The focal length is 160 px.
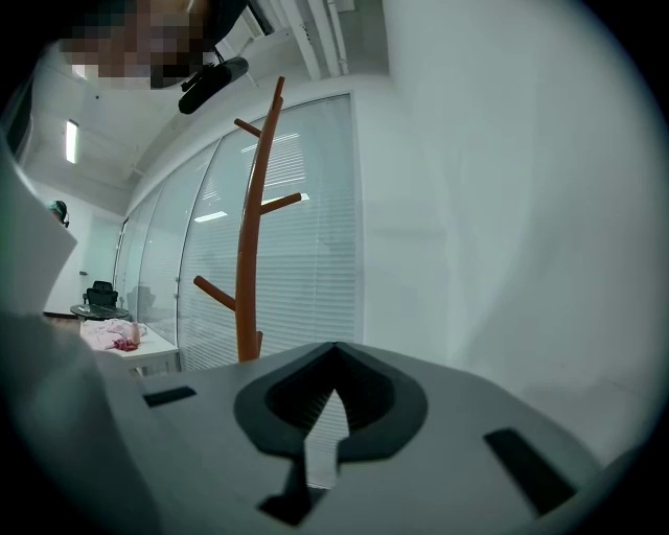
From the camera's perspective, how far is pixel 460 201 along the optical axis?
366 millimetres

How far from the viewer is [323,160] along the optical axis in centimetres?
51.4

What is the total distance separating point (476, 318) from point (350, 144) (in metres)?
0.682

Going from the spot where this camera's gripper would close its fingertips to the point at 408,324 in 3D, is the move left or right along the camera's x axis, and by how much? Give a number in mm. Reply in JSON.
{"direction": "right", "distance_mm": 191}

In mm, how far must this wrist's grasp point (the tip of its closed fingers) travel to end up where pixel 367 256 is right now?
340

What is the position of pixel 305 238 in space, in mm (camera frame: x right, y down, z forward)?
(-92, -82, 473)

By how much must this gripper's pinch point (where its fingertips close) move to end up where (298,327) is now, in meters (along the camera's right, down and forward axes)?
(-0.102, 0.127, 0.329)

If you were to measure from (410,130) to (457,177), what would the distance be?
268 mm

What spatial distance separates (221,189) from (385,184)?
2.393 ft

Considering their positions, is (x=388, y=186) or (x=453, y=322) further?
(x=388, y=186)

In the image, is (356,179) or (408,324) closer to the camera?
(408,324)

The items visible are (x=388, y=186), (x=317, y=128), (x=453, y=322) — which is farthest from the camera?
(x=317, y=128)

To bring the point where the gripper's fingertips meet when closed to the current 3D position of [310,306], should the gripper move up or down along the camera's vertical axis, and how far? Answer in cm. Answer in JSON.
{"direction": "down", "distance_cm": 6.4}

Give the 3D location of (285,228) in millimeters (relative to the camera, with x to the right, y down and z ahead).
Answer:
(-163, -122, 494)

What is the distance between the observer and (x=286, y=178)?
0.535m

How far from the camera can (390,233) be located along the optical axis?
41.8cm

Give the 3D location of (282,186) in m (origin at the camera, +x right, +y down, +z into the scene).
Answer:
(-0.195, -0.292, 0.531)

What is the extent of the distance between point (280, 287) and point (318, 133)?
63.9cm

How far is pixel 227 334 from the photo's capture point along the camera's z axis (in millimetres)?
473

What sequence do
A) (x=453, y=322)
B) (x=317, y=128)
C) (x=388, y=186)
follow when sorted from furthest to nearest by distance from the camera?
(x=317, y=128), (x=388, y=186), (x=453, y=322)

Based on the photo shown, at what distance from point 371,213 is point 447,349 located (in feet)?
1.406

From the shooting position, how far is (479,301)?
316 millimetres

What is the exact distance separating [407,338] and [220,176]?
3.453ft

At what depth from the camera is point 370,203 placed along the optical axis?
445mm

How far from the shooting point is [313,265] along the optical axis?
0.455 meters

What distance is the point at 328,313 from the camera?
42.4 centimetres

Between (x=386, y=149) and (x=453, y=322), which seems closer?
(x=453, y=322)
